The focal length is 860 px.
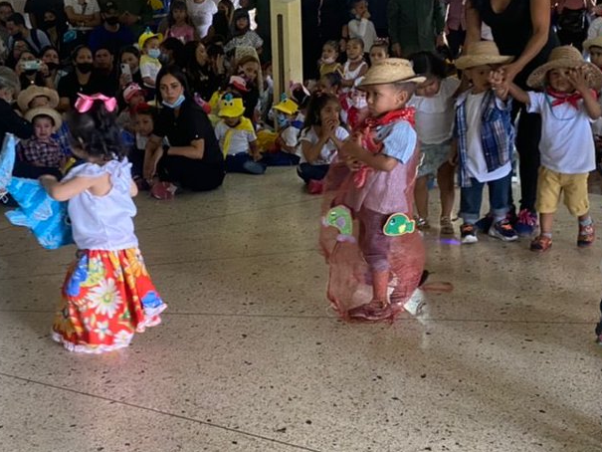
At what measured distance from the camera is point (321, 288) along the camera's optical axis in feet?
14.2

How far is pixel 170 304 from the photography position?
4.16m

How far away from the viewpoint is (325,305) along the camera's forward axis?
409 cm

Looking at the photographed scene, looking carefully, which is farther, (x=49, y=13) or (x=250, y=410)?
(x=49, y=13)

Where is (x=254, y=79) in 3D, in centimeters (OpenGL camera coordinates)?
(-49, 154, -901)

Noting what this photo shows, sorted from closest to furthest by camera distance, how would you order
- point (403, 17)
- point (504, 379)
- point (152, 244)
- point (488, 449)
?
1. point (488, 449)
2. point (504, 379)
3. point (152, 244)
4. point (403, 17)

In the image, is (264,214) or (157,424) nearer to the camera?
(157,424)

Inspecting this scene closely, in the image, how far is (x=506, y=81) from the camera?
4636mm

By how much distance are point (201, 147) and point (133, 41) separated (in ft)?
13.0

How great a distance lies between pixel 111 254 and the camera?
3612mm

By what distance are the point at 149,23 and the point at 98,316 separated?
25.8 ft

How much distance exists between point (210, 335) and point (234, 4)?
27.5 feet

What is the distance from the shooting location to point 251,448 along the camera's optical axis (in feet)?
9.09

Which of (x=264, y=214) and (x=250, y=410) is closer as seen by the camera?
(x=250, y=410)

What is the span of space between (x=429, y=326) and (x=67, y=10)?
8252mm

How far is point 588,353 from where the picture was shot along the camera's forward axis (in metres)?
3.47

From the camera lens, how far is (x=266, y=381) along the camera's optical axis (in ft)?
10.7

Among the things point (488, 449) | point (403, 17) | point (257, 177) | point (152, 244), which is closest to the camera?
point (488, 449)

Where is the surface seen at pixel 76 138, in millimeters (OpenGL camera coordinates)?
(-896, 347, -3389)

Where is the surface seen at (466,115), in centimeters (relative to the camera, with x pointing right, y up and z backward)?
(93, 62, -494)

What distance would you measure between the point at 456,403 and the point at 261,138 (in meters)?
5.47

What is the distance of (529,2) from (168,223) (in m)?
2.72

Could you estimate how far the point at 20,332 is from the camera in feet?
12.6
